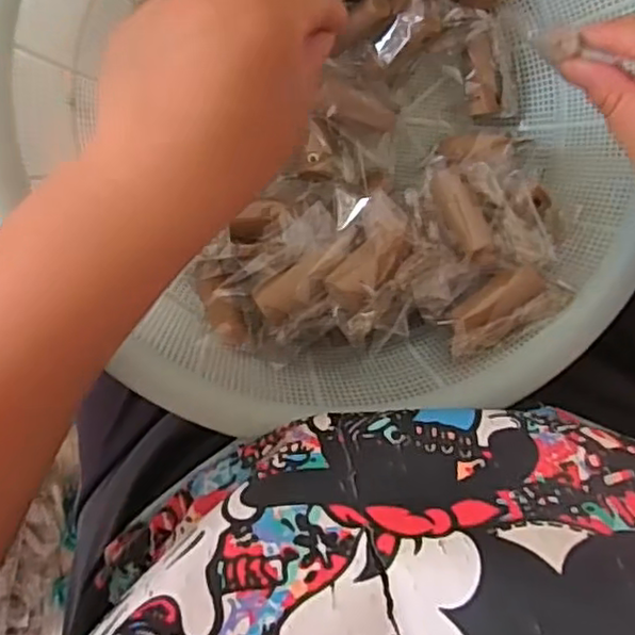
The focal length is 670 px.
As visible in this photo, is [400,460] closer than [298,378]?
Yes

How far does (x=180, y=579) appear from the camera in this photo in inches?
8.98

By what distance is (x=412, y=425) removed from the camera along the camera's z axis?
26.8 centimetres

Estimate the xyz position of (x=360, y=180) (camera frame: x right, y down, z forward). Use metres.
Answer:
(0.025, -0.083, 0.385)

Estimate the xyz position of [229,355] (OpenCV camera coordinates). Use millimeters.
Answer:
(-45, 16, 346)

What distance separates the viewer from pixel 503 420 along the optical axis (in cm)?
27.0

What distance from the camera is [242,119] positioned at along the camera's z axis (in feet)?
0.717

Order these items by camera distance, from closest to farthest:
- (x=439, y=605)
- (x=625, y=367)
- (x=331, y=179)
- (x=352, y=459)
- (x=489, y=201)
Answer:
(x=439, y=605), (x=352, y=459), (x=489, y=201), (x=331, y=179), (x=625, y=367)

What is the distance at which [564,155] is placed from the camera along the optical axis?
0.379 m

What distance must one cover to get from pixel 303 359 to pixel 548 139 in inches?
7.61

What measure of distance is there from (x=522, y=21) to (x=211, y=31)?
245mm

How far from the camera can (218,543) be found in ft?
0.775

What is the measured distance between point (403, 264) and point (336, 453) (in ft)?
0.373

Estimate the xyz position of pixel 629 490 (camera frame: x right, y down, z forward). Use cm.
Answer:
(10.1, 5.3, 23.4)

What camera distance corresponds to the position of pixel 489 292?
0.345 m

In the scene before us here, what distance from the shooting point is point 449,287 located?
0.357 meters

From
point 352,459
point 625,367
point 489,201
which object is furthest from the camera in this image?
point 625,367

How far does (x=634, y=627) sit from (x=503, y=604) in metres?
0.034

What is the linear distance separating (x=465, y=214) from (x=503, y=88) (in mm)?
105

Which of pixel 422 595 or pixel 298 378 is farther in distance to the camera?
pixel 298 378

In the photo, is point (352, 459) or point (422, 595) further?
point (352, 459)

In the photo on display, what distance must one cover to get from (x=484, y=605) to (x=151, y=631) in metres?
0.097

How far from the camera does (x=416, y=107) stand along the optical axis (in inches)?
15.93
